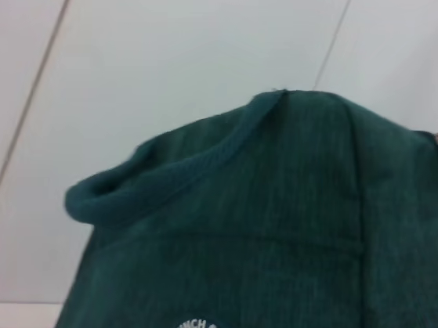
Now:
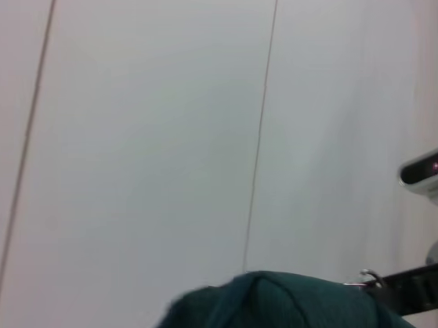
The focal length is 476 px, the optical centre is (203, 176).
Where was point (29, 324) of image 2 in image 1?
[57, 158]
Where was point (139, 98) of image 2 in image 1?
out of view
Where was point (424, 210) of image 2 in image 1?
out of view
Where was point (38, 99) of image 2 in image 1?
out of view
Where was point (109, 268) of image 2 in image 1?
[149, 126]
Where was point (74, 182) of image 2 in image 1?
[132, 16]
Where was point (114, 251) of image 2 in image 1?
[158, 109]
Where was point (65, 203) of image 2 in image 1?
[117, 38]
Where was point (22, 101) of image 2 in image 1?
out of view
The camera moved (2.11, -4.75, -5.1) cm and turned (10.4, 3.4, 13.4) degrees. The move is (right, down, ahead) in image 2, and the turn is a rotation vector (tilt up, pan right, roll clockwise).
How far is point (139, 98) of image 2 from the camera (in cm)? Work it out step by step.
In image 1: out of view, so can't triangulate
Estimated depth ≈ 54.1 cm
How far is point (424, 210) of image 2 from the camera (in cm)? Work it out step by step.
In image 1: out of view, so can't triangulate
Estimated depth ≈ 133.5 cm
